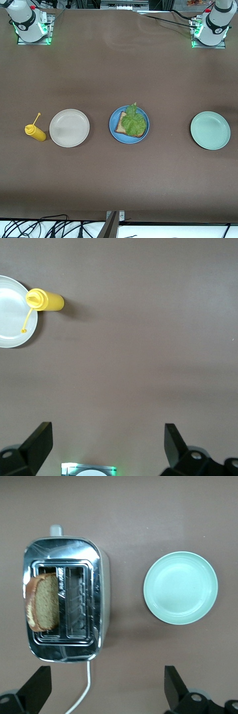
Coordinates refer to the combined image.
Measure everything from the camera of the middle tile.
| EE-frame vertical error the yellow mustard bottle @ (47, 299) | up 0.16 metres |
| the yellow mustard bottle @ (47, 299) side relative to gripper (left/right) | left |
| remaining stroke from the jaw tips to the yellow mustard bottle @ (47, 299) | 0.28 metres |
